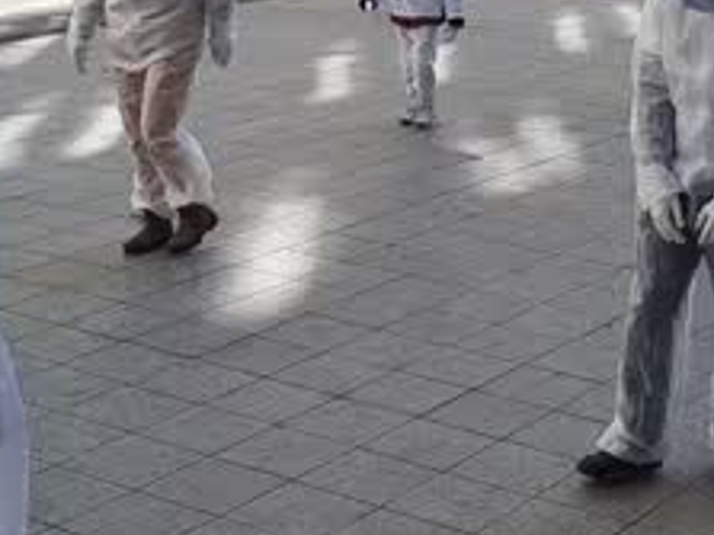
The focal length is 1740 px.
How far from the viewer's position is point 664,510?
17.2 ft

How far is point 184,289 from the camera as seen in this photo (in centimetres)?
738

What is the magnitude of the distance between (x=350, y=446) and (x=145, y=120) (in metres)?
2.46

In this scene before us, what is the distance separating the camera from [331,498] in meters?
5.35

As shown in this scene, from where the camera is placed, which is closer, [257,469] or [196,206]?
[257,469]

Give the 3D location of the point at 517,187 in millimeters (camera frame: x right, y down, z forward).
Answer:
(826, -412, 8944)

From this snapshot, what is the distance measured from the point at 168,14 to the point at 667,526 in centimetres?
348

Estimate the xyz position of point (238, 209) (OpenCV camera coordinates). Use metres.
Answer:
(-0.57, -0.28, 8.57)

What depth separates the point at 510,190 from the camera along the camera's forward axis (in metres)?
8.88

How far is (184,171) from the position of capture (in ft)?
25.4

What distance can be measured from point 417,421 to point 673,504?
3.36 feet

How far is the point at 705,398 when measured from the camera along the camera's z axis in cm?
607

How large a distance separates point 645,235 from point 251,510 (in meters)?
1.45

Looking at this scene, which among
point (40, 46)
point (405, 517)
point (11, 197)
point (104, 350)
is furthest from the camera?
point (40, 46)

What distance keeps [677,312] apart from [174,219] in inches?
127

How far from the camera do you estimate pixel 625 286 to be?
23.9 feet

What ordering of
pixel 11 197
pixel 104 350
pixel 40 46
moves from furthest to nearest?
pixel 40 46, pixel 11 197, pixel 104 350

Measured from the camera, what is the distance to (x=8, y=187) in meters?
9.09

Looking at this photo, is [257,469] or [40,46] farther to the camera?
[40,46]

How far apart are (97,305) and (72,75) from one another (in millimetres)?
5038

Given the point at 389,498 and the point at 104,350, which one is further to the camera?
the point at 104,350

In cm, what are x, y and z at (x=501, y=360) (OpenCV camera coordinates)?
(54, 35, 649)

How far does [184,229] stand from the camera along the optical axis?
25.8ft
